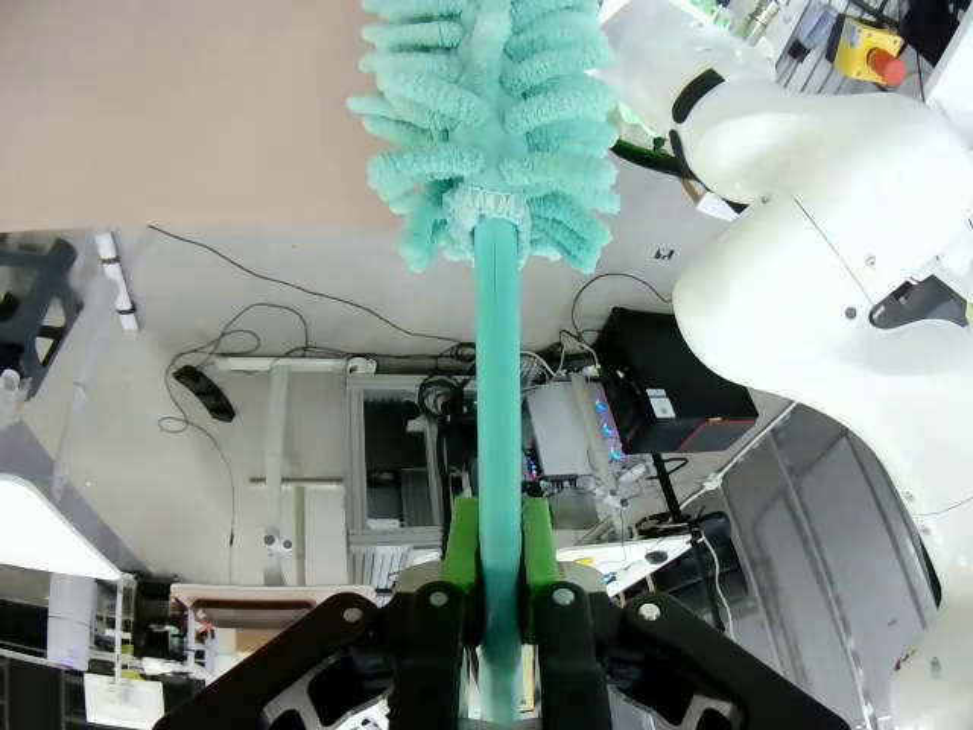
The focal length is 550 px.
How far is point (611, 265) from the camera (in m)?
1.794
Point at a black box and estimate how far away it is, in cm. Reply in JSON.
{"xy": [669, 390], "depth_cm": 179.2}
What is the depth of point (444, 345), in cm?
202.6
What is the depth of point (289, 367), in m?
1.914
